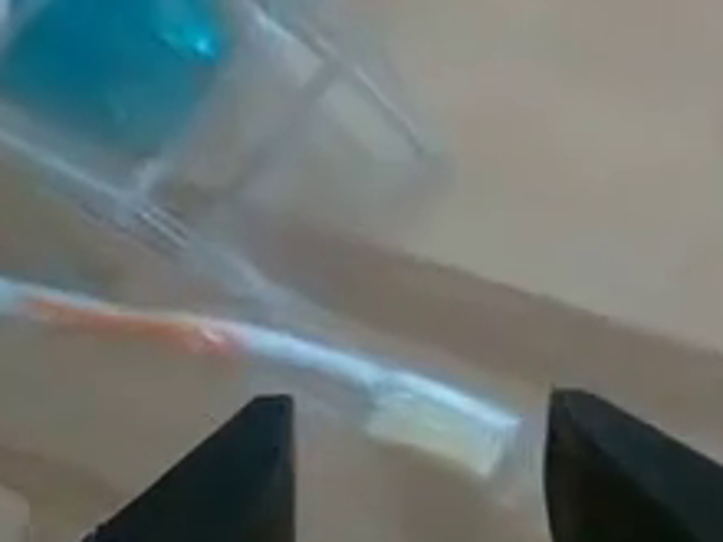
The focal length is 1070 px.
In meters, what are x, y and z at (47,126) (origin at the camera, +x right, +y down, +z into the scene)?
(-0.084, -0.039, 0.283)

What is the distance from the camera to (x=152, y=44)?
0.241m

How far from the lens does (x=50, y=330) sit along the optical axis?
272 millimetres

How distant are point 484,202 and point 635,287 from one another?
39 millimetres

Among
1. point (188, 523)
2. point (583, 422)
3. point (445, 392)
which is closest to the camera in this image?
point (188, 523)

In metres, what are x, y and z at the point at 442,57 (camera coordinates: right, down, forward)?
(0.019, -0.051, 0.258)

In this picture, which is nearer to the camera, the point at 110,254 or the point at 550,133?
the point at 550,133

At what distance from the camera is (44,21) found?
20.5 centimetres

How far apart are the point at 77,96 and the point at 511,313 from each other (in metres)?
0.109

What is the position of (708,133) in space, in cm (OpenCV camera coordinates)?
(7.7, -3.1, 23.9)

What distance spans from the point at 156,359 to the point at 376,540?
0.230ft

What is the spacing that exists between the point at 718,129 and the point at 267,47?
110 mm

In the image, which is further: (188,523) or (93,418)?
(93,418)

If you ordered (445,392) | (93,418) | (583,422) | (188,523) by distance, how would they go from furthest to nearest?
(93,418) > (445,392) > (583,422) > (188,523)

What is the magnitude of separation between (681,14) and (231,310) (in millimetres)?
126

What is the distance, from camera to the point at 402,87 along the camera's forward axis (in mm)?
259

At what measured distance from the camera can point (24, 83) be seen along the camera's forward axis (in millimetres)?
217

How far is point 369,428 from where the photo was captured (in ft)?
0.810

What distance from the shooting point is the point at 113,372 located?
10.46 inches

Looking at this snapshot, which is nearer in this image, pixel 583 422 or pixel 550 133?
pixel 583 422

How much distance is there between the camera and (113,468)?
261 mm

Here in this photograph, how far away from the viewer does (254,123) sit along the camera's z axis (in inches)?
10.54

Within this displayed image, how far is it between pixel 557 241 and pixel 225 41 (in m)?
0.099
